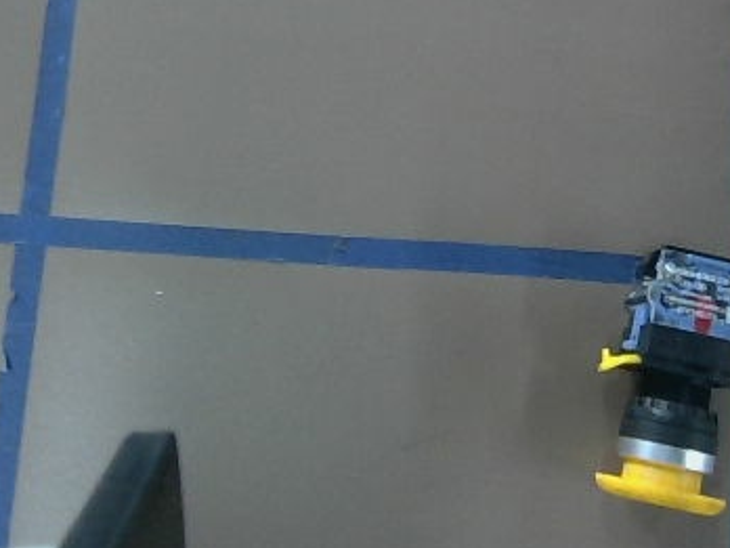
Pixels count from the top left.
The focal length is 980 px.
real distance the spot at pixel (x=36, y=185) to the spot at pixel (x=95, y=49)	4.9 cm
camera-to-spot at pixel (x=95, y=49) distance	32.3 cm
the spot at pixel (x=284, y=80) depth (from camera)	32.3 cm
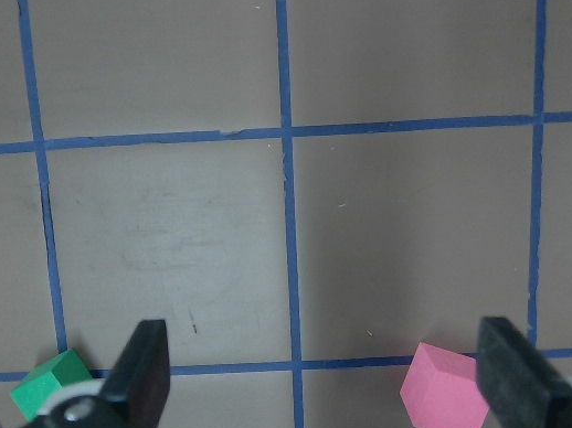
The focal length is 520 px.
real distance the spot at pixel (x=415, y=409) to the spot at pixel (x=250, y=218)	23.7 cm
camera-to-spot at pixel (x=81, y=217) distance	50.0 cm
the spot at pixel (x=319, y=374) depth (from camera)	53.0 cm
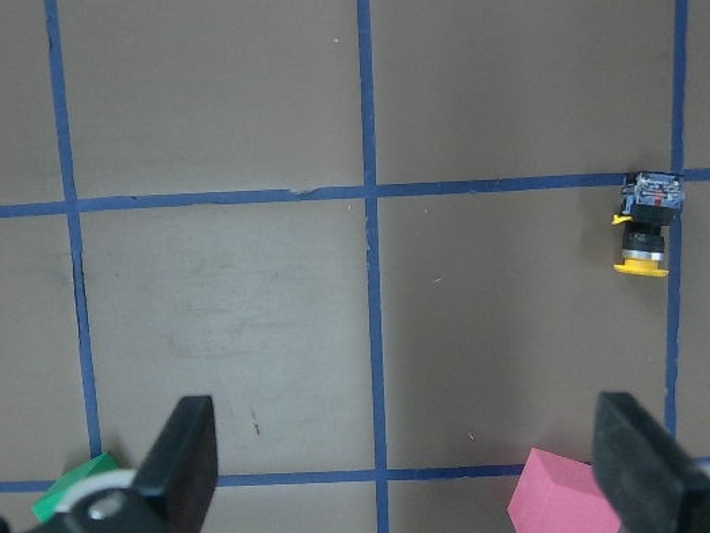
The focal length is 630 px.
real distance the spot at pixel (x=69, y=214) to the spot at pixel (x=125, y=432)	18.4 cm
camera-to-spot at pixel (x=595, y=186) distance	48.7 cm
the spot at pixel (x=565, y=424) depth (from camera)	51.9 cm
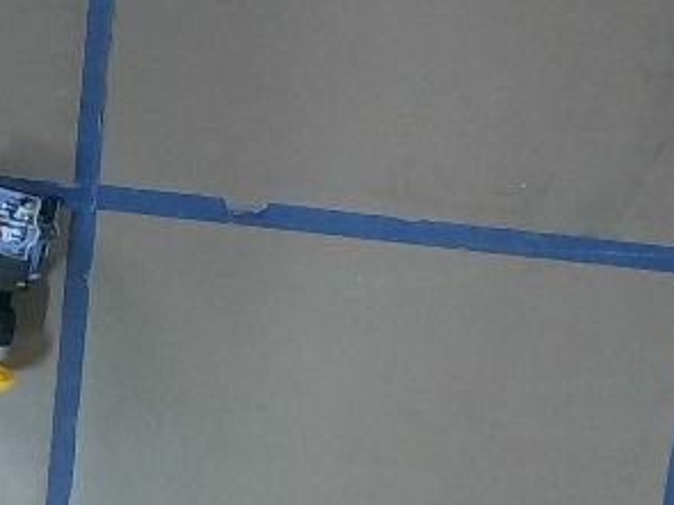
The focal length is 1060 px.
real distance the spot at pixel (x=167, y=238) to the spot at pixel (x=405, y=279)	9.3 cm
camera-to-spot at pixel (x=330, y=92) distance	40.3 cm
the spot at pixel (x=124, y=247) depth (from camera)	40.9 cm
